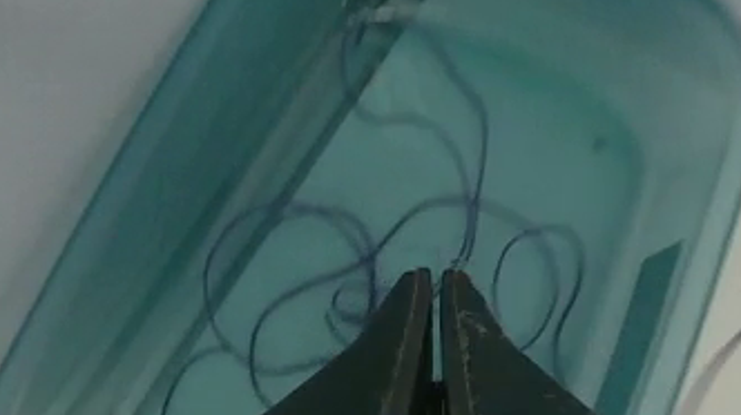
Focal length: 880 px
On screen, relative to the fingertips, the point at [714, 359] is lower.
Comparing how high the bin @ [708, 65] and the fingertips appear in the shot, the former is higher.
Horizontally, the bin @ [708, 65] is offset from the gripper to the right.
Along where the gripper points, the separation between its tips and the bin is 0.24 meters.
